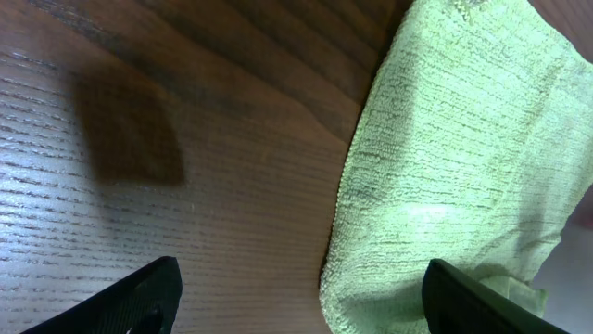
1. In which lateral direction, left or right, does the lime-green cloth located at column 468, row 168 sit relative to the gripper?
right
2. How far does the camera sit from the lime-green cloth located at column 468, row 168 (inches)?
7.9
